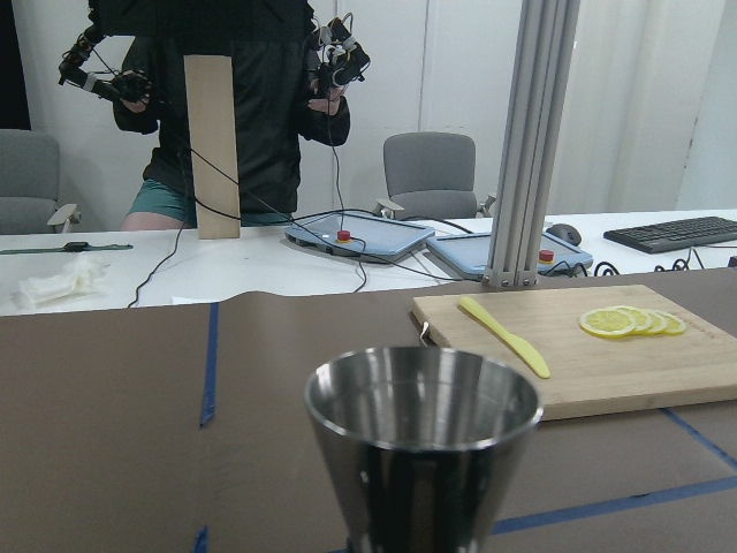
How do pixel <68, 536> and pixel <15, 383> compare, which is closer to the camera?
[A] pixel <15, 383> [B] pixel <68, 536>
B
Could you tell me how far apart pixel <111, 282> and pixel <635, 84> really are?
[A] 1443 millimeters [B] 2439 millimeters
B
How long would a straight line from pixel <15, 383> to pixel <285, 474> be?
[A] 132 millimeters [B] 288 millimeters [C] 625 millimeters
B
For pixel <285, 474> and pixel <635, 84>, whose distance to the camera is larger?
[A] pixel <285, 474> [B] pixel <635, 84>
B
